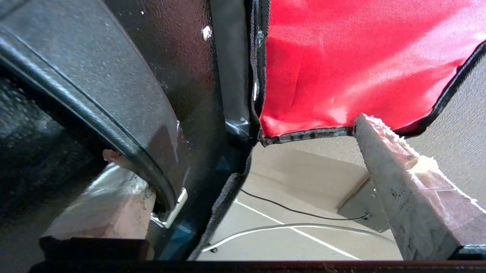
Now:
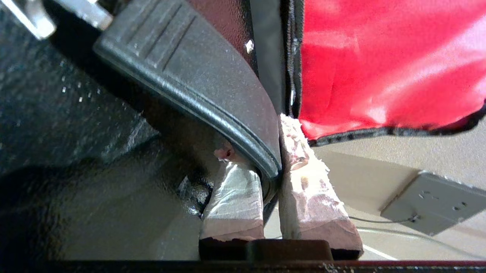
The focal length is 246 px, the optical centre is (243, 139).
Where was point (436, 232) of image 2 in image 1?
[385, 229]
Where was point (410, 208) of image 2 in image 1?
[364, 207]
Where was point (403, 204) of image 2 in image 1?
[357, 203]
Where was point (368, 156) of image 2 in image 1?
[330, 155]
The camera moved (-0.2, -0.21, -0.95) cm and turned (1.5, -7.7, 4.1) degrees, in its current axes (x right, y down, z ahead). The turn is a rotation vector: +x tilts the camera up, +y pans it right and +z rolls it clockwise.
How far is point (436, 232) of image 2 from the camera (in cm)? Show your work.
Same point in image 1: (385, 229)
Lens distortion: small
Corrected for the turn = (385, 229) rotated by (-1.5, 7.7, -4.1) degrees = (442, 233)
Disparity in x = 442 - 436 = 6 px, too small to triangulate
Estimated depth ~ 45.8 cm
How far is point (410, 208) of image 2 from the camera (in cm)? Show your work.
Same point in image 1: (364, 207)
Lens distortion: small
Corrected for the turn = (364, 207) rotated by (-1.5, 7.7, -4.1) degrees = (415, 209)
Disparity in x = 415 - 410 = 5 px, too small to triangulate
Estimated depth ~ 44.0 cm
